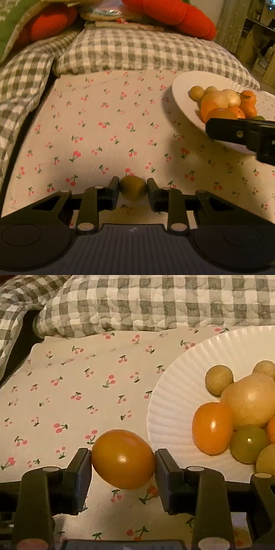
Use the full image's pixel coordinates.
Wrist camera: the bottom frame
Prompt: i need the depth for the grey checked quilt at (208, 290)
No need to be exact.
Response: 36 cm

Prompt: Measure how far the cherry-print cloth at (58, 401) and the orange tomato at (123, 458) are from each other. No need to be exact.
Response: 22 cm

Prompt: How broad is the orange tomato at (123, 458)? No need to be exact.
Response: 3 cm

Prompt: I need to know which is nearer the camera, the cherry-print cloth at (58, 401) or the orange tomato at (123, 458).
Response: The orange tomato

